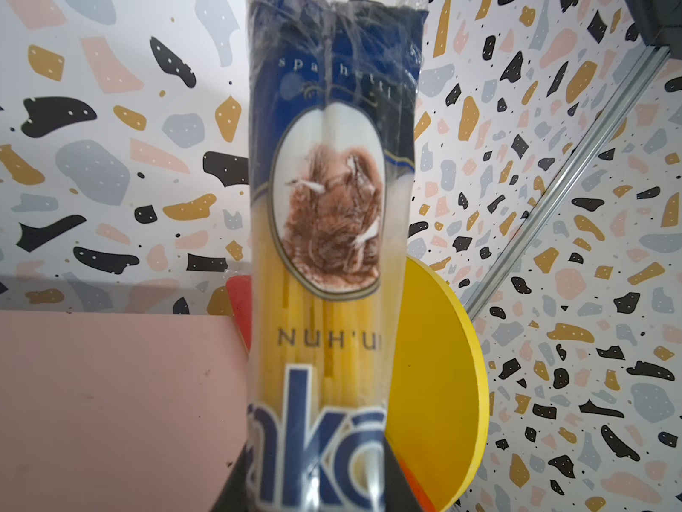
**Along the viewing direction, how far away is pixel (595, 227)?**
613 millimeters

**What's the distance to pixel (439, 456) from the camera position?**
180 millimeters

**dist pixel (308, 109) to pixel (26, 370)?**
223 millimeters

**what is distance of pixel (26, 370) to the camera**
156 millimeters

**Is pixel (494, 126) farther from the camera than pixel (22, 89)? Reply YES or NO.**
YES

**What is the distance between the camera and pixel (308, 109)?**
66 millimeters

